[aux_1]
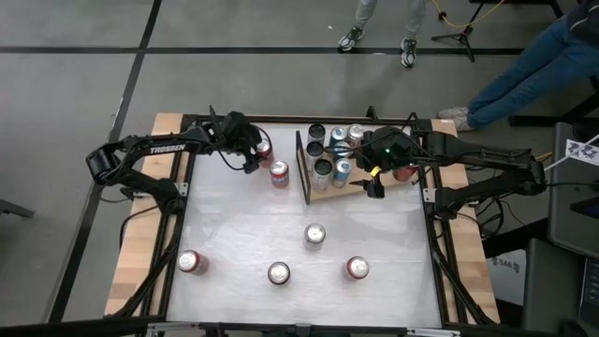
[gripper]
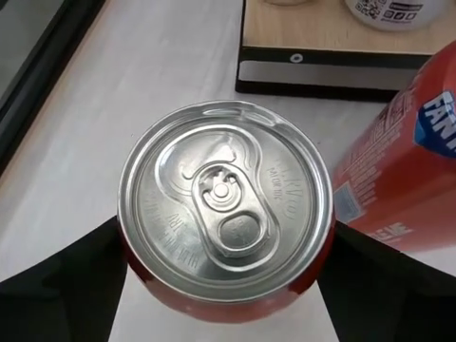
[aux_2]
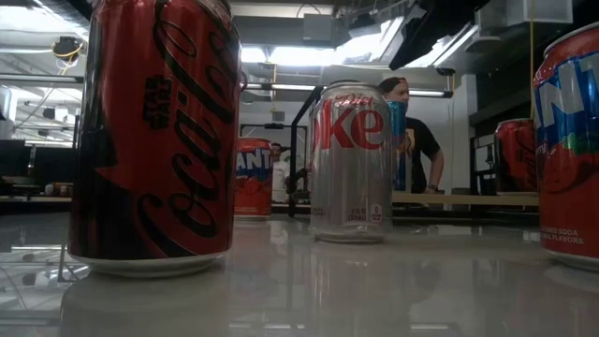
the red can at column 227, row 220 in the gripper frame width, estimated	56 millimetres.
